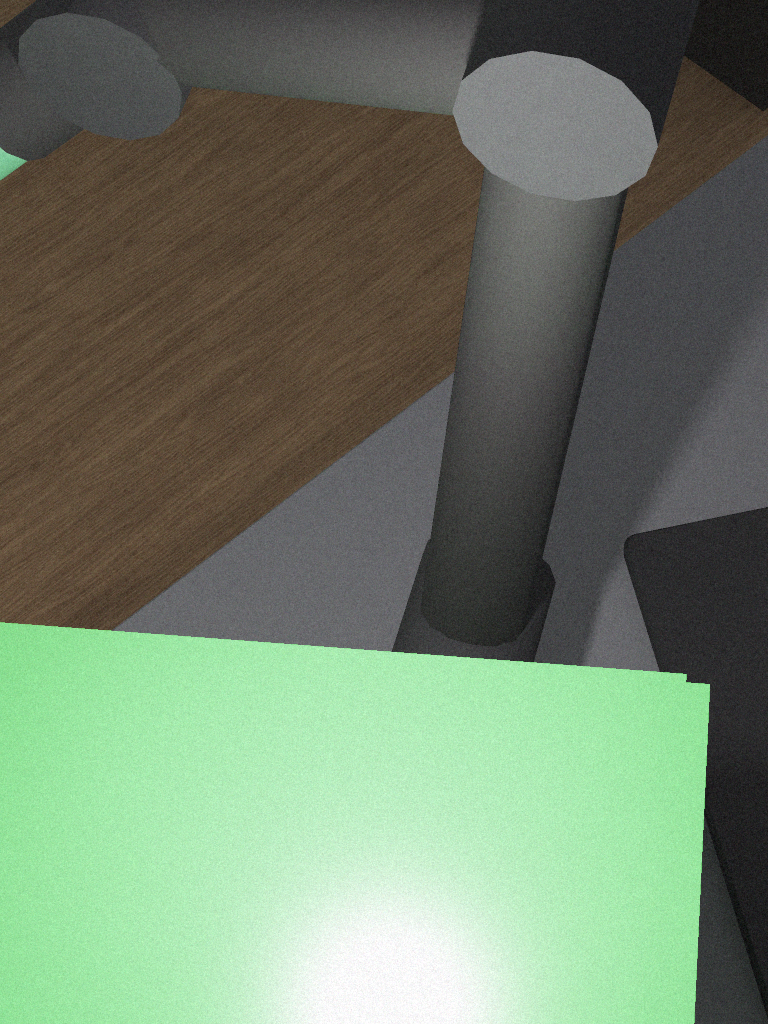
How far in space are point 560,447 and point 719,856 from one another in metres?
0.353

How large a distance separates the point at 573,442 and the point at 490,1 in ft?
2.027

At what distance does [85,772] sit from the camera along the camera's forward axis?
73.9 centimetres

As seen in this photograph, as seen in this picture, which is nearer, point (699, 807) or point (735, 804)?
point (699, 807)

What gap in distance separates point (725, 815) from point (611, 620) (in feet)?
0.448

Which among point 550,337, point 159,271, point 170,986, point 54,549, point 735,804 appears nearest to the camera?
point 170,986

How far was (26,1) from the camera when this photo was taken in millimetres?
2746

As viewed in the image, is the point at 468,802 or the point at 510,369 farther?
the point at 510,369

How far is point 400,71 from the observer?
0.723 m

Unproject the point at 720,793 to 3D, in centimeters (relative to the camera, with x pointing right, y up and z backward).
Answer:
(17.5, -14.6, -115.1)

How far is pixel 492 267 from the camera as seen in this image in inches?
30.30

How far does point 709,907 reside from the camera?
1.130 metres

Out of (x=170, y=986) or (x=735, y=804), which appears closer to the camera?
(x=170, y=986)

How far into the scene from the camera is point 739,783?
1154mm

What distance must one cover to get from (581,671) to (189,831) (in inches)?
5.59

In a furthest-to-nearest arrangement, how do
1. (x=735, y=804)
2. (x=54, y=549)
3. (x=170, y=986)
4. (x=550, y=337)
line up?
(x=54, y=549) → (x=735, y=804) → (x=550, y=337) → (x=170, y=986)

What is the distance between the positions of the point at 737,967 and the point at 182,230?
5.147ft

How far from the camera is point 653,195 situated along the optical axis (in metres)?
2.509

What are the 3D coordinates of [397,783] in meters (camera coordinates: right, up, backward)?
(0.004, -0.089, -0.730)

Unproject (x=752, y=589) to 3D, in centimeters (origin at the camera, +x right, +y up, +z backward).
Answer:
(20.3, -4.3, -121.8)

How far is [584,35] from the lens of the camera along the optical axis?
659 millimetres

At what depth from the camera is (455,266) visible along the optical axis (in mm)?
2470

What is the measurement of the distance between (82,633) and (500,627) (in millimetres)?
258
